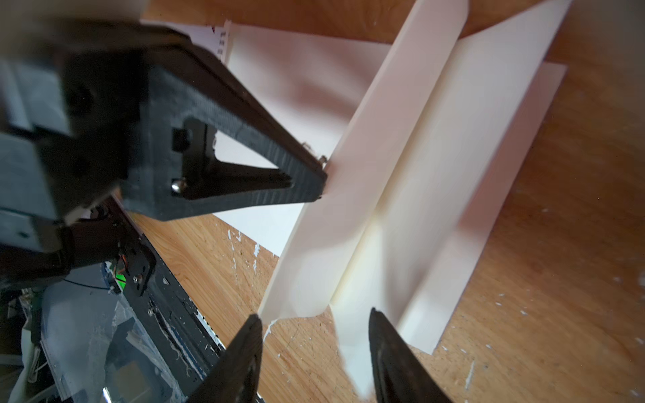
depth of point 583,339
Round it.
13 centimetres
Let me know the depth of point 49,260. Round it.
28 centimetres
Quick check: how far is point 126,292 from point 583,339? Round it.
53 centimetres
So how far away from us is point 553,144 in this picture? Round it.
13 centimetres
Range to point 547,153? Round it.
14 centimetres
